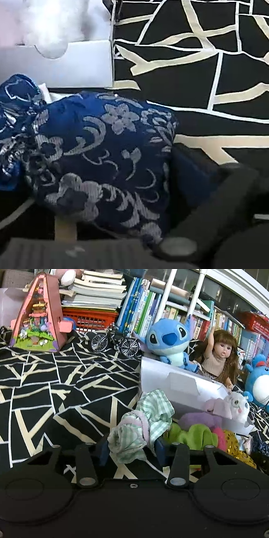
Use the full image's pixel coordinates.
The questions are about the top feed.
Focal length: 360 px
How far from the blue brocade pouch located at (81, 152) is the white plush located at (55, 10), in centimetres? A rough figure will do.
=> About 12 cm apart.
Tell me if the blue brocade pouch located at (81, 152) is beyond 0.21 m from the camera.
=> Nope
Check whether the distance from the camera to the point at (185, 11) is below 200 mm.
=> Nope
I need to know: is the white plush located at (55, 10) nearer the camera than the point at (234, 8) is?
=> Yep
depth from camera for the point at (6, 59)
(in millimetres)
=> Depth: 218 mm.
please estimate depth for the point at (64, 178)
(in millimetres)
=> About 135 mm.
